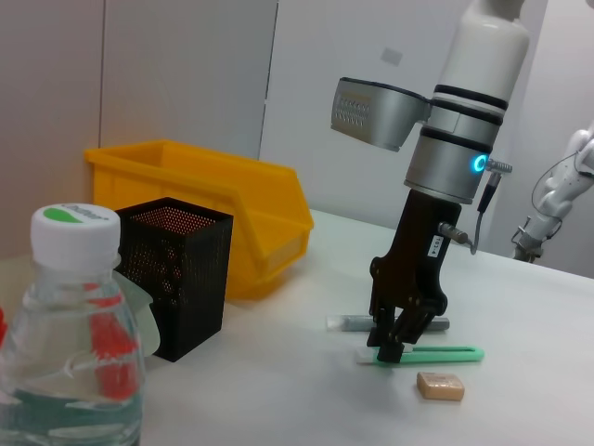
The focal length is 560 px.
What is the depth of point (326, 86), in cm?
92.7
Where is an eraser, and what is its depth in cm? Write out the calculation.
Pixel: (436, 386)
Opposite edges: (417, 385), (464, 388)
Size in the image = sqrt((464 - 417)**2 + (388 - 385)**2) = 47 px
Real size ~ 3.7 cm
Depth = focal length * real size / size in the image = 560 * 3.7 / 47 = 44.1 cm
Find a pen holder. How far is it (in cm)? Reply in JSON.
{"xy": [176, 242], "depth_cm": 42.2}
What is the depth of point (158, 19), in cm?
64.8
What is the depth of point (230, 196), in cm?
53.3
